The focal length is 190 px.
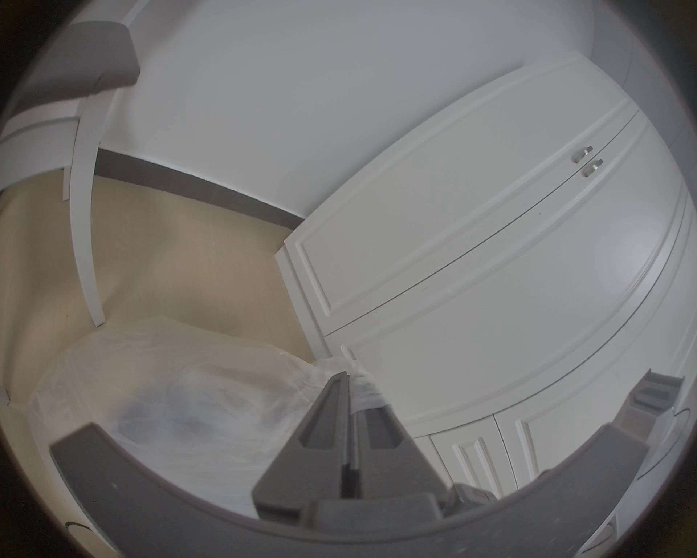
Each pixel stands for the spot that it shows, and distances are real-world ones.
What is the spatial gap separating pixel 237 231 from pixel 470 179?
2.590 feet

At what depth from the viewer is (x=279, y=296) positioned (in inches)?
26.05

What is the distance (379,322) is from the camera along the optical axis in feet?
1.658

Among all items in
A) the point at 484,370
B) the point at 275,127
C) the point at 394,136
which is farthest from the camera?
the point at 394,136

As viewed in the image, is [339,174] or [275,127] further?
[339,174]

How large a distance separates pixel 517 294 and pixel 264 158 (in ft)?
2.790

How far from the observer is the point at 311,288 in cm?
62.7

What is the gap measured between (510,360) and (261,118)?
36.95 inches

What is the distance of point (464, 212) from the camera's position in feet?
1.331

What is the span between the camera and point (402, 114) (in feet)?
1.910

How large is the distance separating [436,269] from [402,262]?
9.0cm

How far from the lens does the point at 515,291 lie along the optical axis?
341 mm

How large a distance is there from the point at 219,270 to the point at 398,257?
0.529 meters

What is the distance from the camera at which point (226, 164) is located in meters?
0.498

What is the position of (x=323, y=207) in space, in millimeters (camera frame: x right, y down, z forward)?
(-83, -245, 623)

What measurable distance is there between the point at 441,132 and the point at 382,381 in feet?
2.469

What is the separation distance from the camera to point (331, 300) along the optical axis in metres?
0.587

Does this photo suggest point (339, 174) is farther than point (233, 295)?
Yes

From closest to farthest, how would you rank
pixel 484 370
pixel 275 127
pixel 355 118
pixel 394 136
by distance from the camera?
pixel 484 370
pixel 275 127
pixel 355 118
pixel 394 136

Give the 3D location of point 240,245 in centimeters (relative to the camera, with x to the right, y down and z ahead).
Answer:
(-39.6, -12.6, 63.4)

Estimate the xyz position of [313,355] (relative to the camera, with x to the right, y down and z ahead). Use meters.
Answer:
(-0.122, 0.271, 0.627)

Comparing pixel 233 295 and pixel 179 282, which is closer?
pixel 179 282

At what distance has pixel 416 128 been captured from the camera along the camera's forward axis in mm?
468
